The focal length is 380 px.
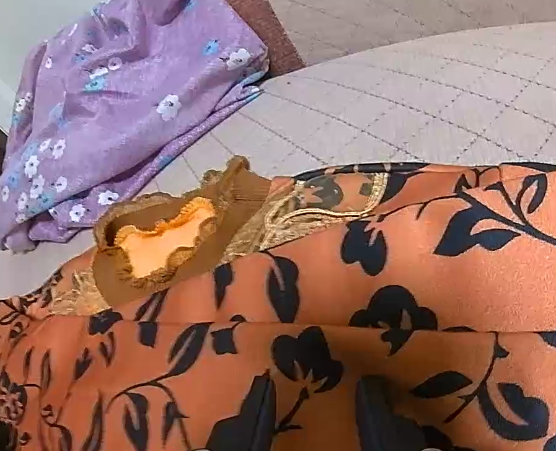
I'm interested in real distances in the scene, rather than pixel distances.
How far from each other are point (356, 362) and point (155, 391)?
3.64 inches

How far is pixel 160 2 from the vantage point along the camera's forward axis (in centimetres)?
36.5

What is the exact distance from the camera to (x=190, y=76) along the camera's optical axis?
1.121 ft

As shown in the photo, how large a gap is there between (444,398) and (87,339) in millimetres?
195

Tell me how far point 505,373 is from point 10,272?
0.50 m

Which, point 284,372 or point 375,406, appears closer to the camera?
point 375,406

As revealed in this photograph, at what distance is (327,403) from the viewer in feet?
0.36

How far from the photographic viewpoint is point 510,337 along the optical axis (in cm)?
9.4

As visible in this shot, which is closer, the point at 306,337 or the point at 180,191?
the point at 306,337

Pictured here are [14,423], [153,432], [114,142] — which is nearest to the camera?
[153,432]

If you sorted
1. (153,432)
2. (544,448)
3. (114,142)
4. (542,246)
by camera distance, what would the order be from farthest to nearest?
(114,142)
(153,432)
(542,246)
(544,448)

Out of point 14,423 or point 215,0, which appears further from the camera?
point 215,0

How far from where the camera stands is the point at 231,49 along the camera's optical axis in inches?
13.40

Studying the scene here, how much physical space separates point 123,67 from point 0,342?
295 mm

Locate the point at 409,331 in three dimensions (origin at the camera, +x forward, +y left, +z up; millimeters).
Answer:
(113, -42, -33)

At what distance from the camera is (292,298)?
15.0 centimetres

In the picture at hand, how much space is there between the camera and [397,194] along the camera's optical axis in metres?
0.16

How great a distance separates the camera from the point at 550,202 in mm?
112

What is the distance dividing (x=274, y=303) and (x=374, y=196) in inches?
2.57

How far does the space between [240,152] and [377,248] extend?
0.532 feet

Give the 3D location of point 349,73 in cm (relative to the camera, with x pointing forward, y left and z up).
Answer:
(28.1, -5.4, 12.3)

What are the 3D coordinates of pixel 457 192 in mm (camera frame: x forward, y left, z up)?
(142, -72, 15)

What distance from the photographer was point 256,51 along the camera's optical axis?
344 mm
